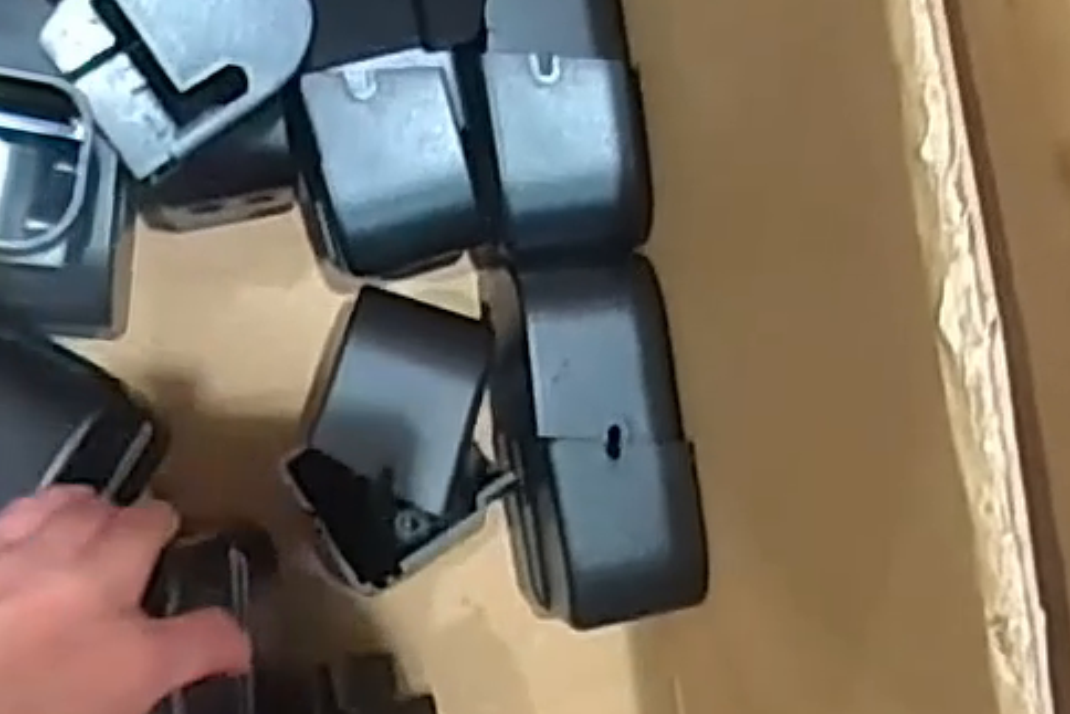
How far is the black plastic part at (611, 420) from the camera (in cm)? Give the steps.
Opposite edges: (569, 261), (621, 623)
True size: about 13.7 cm
Apparent size = sqrt((621 - 569)^2 + (623 - 261)^2) = 366 px
Focal length: about 1330 px
Distance = focal length * true size / apparent size = 1330 * 13.7 / 366 = 49.8 cm
